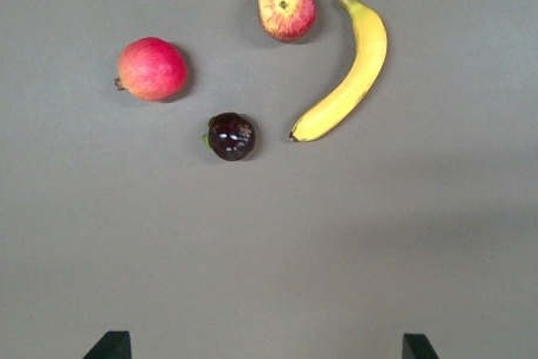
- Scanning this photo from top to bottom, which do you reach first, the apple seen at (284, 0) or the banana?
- the apple
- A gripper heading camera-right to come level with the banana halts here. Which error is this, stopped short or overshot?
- stopped short
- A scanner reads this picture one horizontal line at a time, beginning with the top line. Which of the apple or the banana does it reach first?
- the apple
